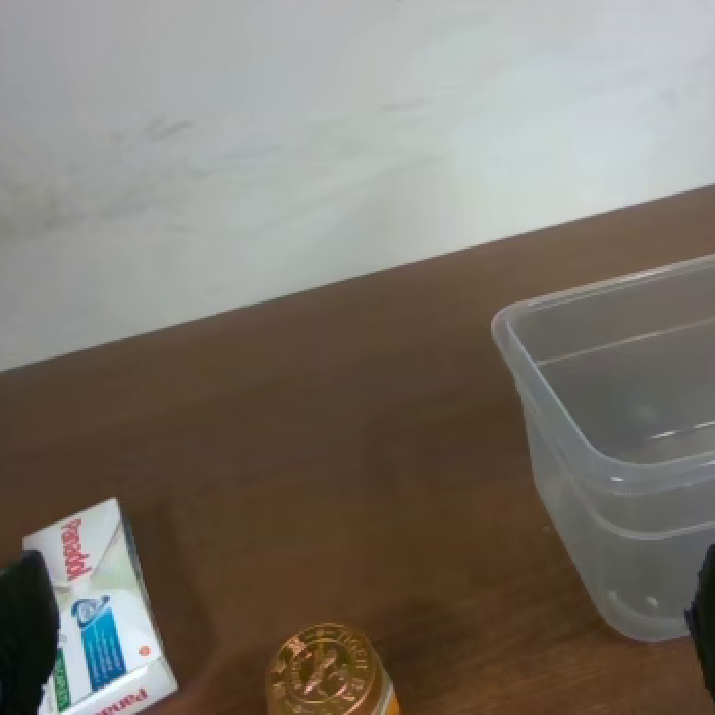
Q: Which side of the light-blue label at (104, 661), left or right in the image, would need padding to protect it from a sideways knock against the gold-capped jar at (326, 677)?
A: Right
Q: Splitting the image with a vertical line between the light-blue label at (104, 661) and the gold-capped jar at (326, 677), is the gold-capped jar at (326, 677) in the right or left part?
A: Right
